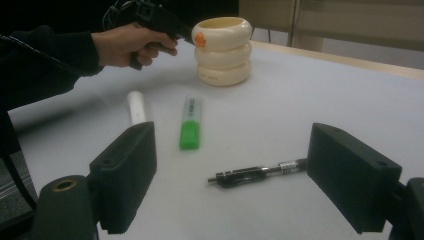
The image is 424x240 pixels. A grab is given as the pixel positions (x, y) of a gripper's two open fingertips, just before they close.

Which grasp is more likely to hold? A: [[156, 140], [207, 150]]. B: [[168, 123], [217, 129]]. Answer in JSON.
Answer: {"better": "B", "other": "off_balance"}

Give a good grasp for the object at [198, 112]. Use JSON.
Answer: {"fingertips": [[176, 122], [208, 119]]}

